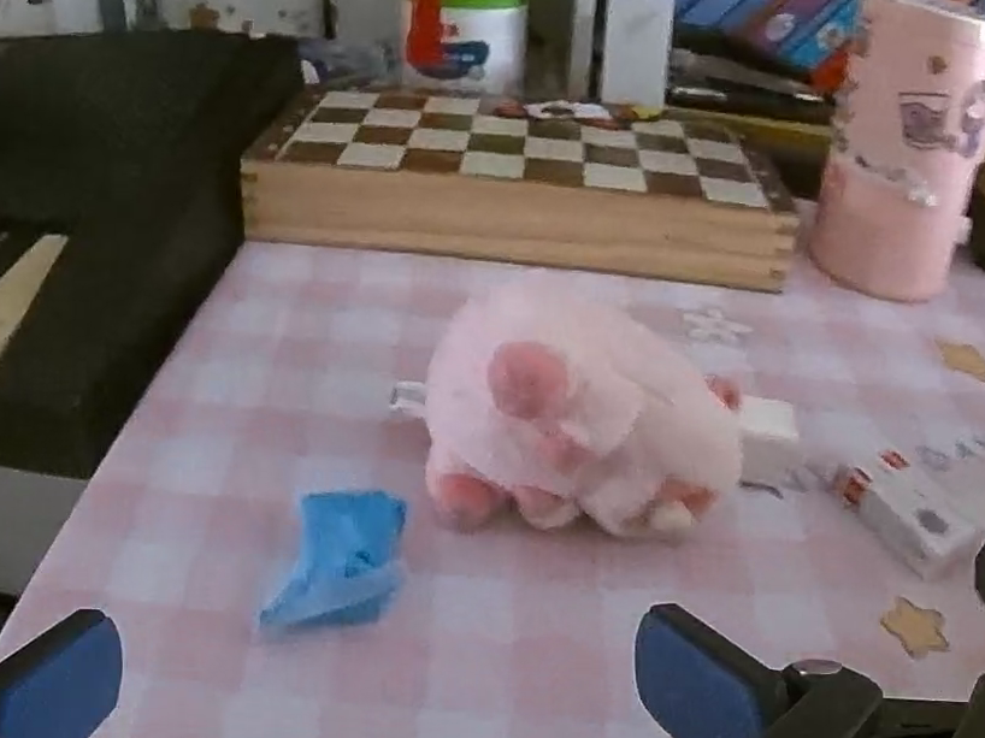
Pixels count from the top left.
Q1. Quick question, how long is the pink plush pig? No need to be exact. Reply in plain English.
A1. I'd say 4 inches.

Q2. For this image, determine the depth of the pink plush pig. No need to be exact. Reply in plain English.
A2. 10 inches or so.

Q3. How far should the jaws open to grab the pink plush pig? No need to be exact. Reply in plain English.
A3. It measures about 3 inches.

